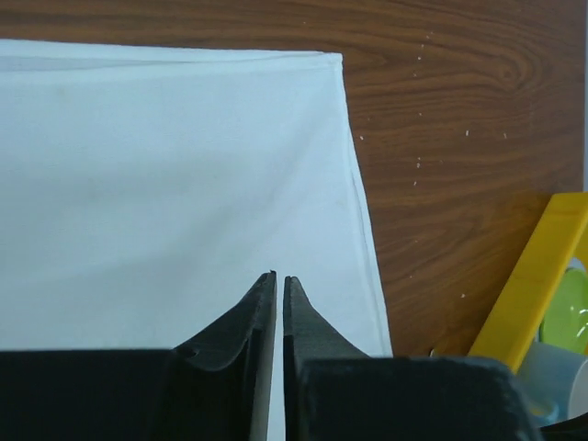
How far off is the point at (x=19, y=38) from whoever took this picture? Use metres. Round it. Approximately 0.19 metres.
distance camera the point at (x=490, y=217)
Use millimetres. Approximately 457 millimetres.
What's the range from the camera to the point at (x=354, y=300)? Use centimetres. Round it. Approximately 33 centimetres.
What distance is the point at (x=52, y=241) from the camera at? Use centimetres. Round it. Approximately 20 centimetres.
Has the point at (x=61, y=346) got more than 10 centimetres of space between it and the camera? Yes.
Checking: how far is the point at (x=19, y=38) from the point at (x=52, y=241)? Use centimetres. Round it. Approximately 11 centimetres.
